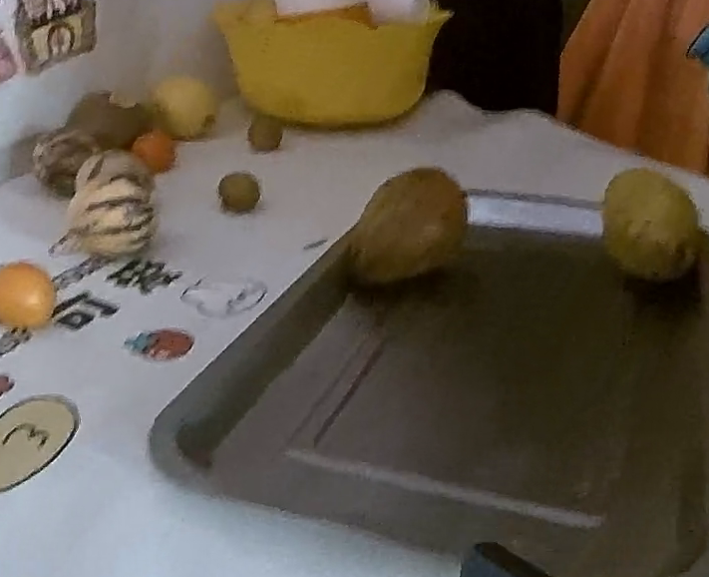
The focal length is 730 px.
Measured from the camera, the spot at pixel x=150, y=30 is 61.4 cm away.
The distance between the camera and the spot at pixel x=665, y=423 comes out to 27.8 cm.
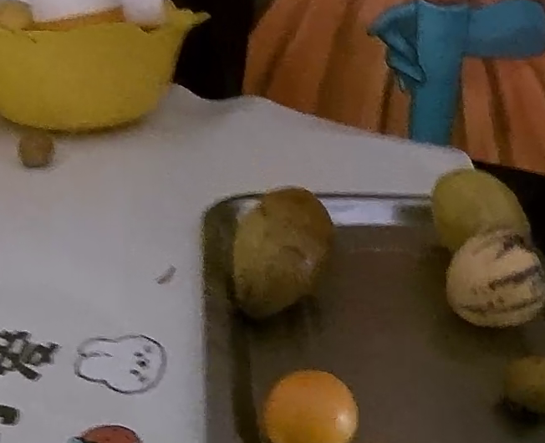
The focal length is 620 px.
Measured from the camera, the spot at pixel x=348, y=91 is 86.7 cm away.
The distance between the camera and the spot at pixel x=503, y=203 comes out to 34.8 cm.
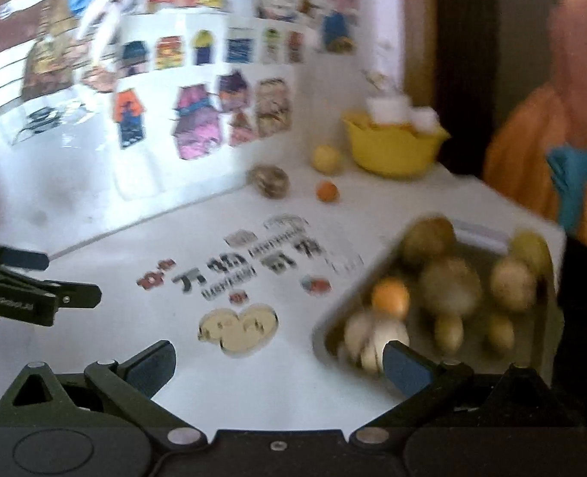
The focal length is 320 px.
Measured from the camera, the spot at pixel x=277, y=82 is 50.5 cm away.
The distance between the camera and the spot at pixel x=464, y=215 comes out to 47.0 cm.
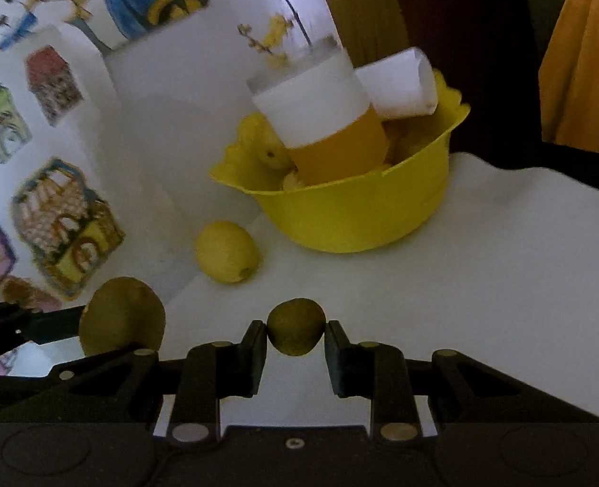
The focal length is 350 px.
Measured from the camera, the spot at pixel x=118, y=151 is 27.0 cm away.
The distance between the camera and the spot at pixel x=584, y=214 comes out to 23.2 cm.
